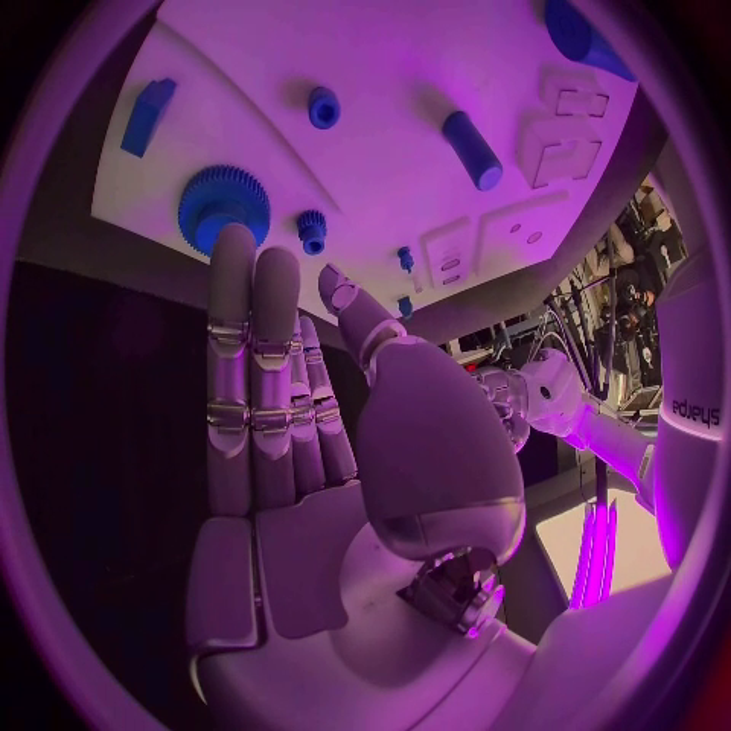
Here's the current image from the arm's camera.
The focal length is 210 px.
How far back from the large blue gear at (223, 207) is the spot at pixel (480, 306) along the optical axis? Report lengths in inches. Number only.
13.0
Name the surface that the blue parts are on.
A pale board with recessed outlines
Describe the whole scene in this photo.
A robotic hand with jointed fingers reaches toward a pale board holding several blue parts, including toothed gears and cylindrical pieces. Everything is tinted by purple light, and another robotic arm and some cluttered equipment are visible on the right.
Pick the farther one: the spot at pixel (367, 185) or the spot at pixel (347, 255).
spot at pixel (347, 255)
The small blue gear at (312, 229) or the spot at pixel (247, 213), which one's closer?
spot at pixel (247, 213)
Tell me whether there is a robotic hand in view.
Yes, a robotic hand is in view.
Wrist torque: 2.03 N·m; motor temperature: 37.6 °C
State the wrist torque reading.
2.03 N·m
